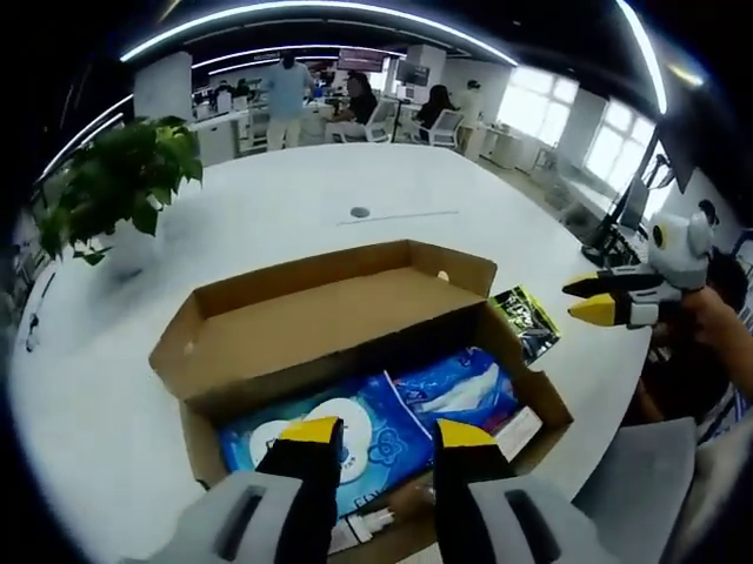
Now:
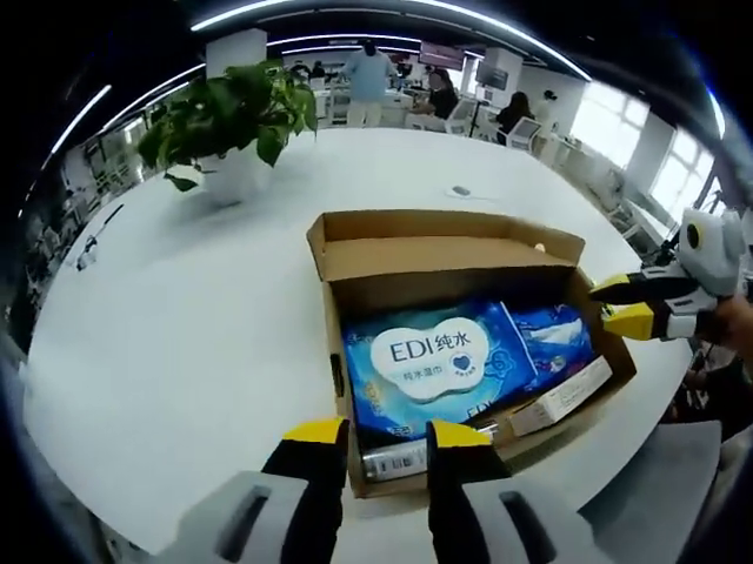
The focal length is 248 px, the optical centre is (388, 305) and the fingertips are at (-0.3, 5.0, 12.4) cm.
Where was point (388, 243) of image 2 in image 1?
[264, 312]
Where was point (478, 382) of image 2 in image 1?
[361, 472]
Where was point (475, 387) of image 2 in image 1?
[358, 477]
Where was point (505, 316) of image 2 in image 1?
[390, 390]
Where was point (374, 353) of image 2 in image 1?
[252, 450]
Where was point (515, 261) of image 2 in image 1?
[398, 323]
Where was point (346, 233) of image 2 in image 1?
[223, 305]
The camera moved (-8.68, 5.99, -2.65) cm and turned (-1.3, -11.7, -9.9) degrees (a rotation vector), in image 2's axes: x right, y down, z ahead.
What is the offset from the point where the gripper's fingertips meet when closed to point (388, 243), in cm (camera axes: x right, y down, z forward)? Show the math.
Match in image 1: (264, 312)
Lens distortion: too large to triangulate
Depth ≈ 29.9 cm
Right of the camera ≈ 0.1 cm
Down from the camera ≈ -7.6 cm
From the fingertips = (right, down, depth) - fingertips = (0.1, -7.6, 29.9) - (-0.3, 5.0, 12.4) = (0.4, -12.6, 17.5) cm
Would closing now pinch that exact spot? no
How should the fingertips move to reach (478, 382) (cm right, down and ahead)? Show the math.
Match in image 1: (361, 472)
Lens distortion: too large to triangulate
Depth ≈ 19.7 cm
Right of the camera ≈ 7.8 cm
Down from the camera ≈ 6.6 cm
From the fingertips = (right, down, depth) - fingertips = (7.8, 6.6, 19.7) - (-0.3, 5.0, 12.4) = (8.1, 1.6, 7.3) cm
Would closing now pinch that exact spot? no
